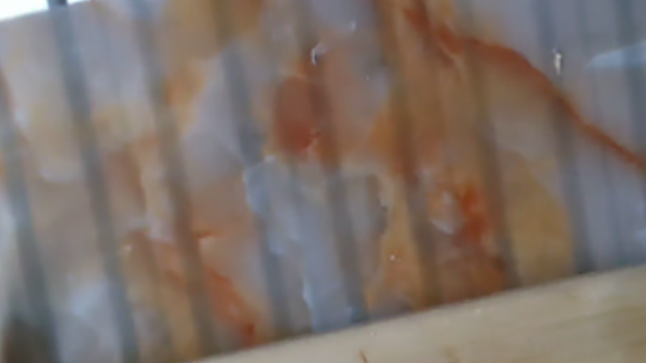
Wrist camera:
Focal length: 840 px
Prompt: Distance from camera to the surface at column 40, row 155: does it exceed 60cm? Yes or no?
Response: No

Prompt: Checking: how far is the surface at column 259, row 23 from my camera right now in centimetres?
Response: I'd estimate 43.1cm.

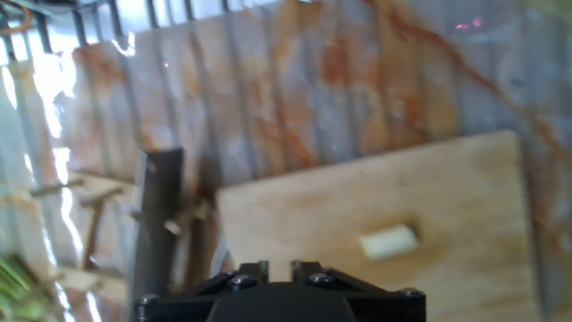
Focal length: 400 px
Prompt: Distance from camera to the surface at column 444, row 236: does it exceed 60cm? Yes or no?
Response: No

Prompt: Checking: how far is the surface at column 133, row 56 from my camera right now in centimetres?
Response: I'd estimate 44.1cm.

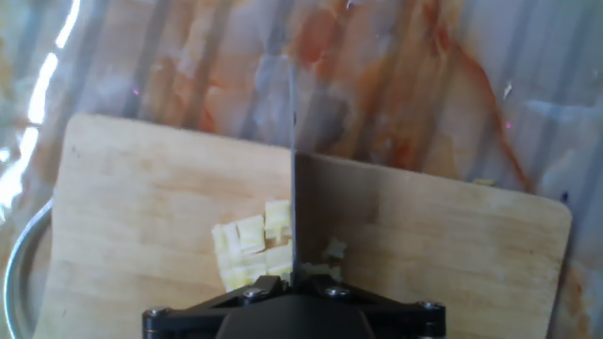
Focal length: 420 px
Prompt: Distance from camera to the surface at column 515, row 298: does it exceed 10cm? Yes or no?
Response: Yes

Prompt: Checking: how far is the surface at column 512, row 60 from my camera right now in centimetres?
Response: I'd estimate 29.3cm.

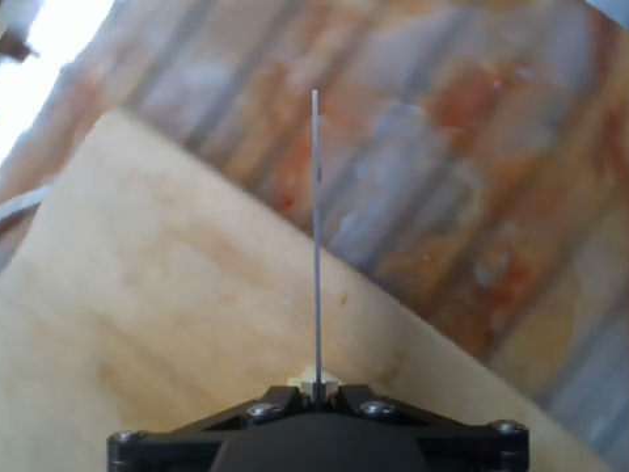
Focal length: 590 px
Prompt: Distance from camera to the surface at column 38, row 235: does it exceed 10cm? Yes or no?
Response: Yes

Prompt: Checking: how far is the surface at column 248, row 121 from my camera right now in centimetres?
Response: I'd estimate 33.0cm.

